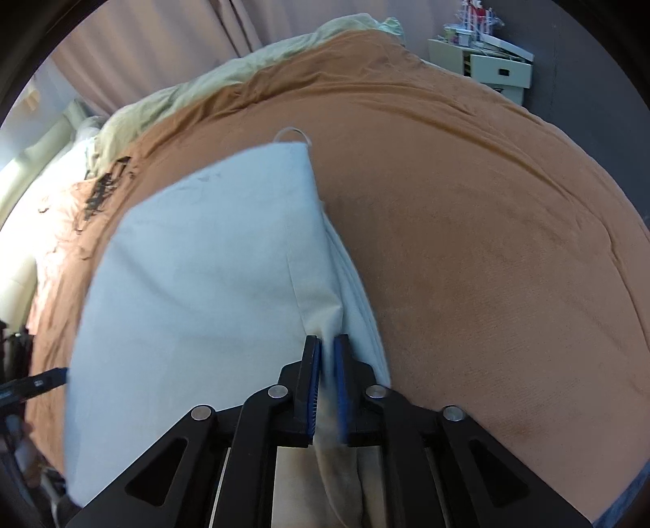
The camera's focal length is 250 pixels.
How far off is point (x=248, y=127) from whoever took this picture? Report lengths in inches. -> Somewhere near 16.8 inches.
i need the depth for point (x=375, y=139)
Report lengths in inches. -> Depth: 11.2 inches.
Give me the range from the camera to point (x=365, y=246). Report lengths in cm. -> About 20.4 centimetres from the camera.
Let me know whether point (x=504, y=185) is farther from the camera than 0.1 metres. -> Yes.
